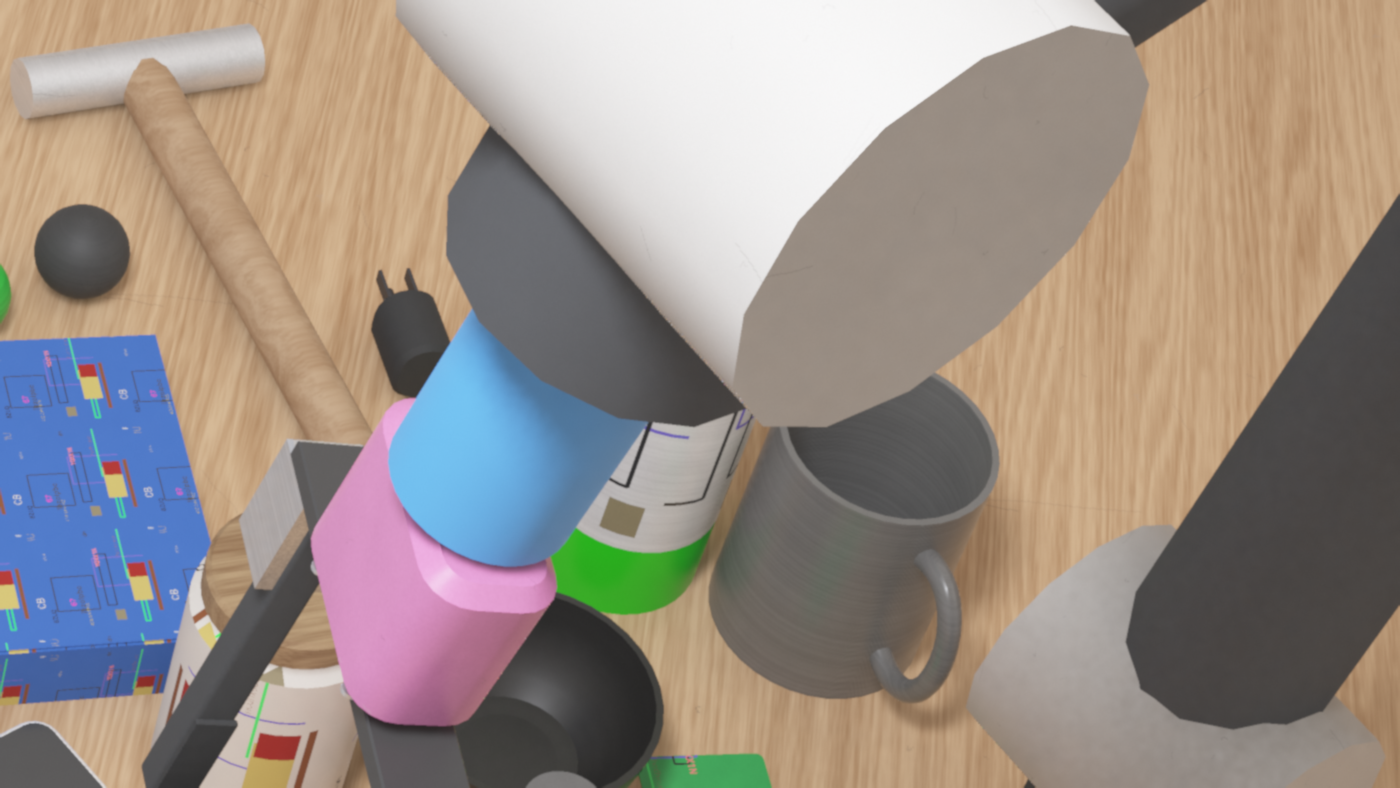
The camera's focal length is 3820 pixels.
(1) Tell me the distance from the viewpoint to pixel x=923, y=198. I need it in metres.
Solution: About 0.71 m.
(2) Tell me the distance from the viewpoint to the charger near x=408, y=335. I need it in metres.
Solution: About 1.60 m.
(3) Tell me the distance from the viewpoint to the ball near x=82, y=251. I need it in metres.
Solution: About 1.58 m.
(4) Tell me the distance from the viewpoint to pixel x=938, y=421. I need it in metres.
Solution: About 1.55 m.
(5) Tell me the distance from the viewpoint to the mug near x=848, y=565. I need it in metres.
Solution: About 1.50 m.
